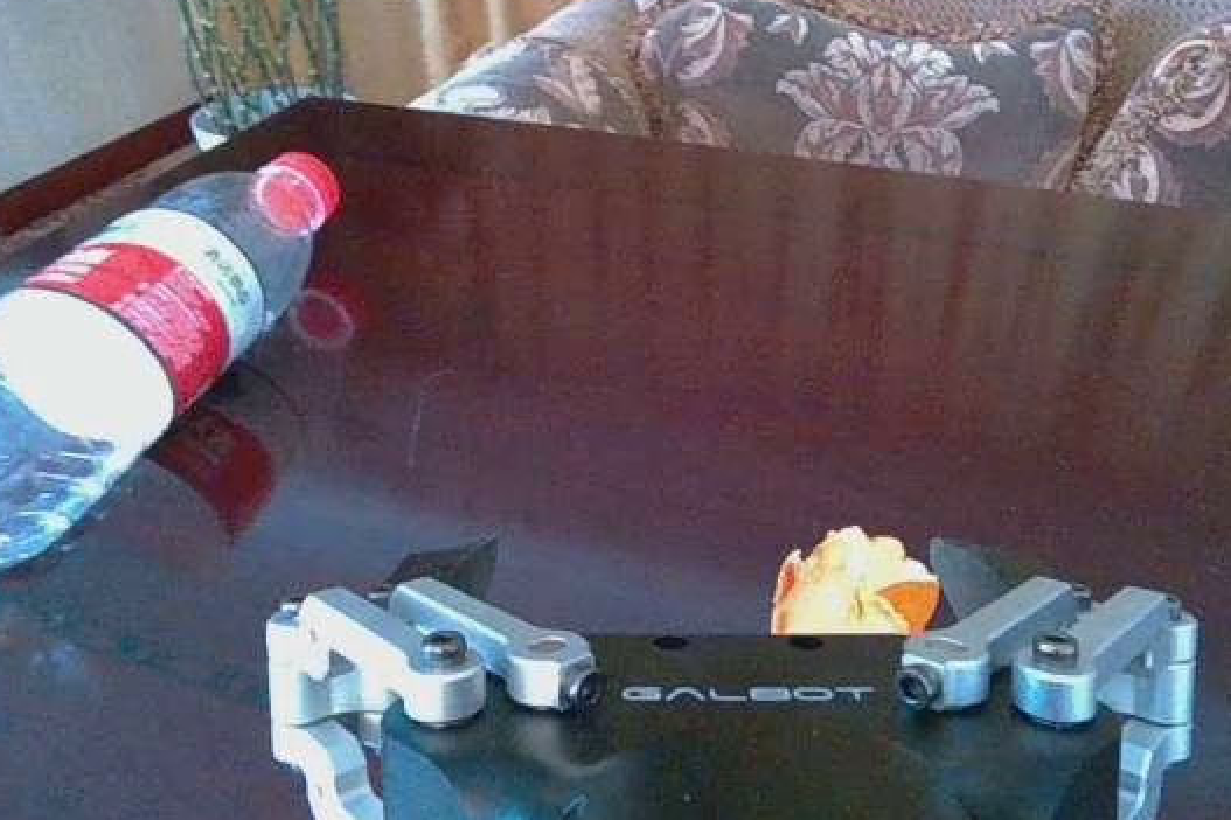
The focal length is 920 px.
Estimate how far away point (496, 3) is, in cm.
228.7
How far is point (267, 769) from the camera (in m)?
0.216
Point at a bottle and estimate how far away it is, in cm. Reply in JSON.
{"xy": [71, 372], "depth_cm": 26.7}
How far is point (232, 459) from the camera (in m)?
0.306
